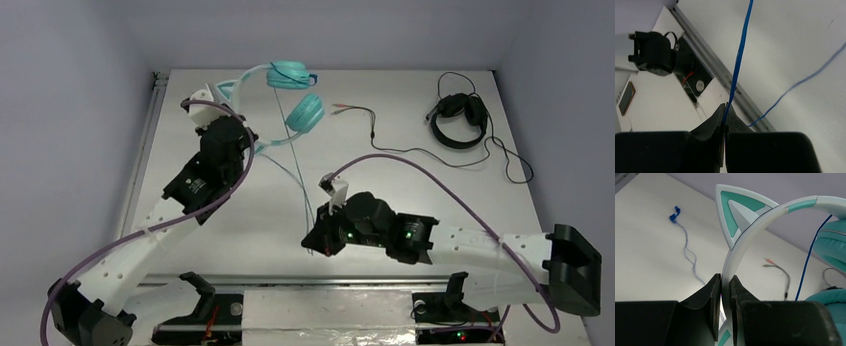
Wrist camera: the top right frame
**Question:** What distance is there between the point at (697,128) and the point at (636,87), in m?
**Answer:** Straight line: 0.708 meters.

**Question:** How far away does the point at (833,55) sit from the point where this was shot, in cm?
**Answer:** It's roughly 21.4 centimeters from the lens.

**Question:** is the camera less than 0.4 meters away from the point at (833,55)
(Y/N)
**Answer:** Y.

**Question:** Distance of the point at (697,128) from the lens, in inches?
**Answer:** Roughly 3.3 inches.

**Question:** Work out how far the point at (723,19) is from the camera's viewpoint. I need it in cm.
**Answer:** It's 35.5 centimeters away.

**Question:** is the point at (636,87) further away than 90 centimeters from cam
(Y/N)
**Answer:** N.

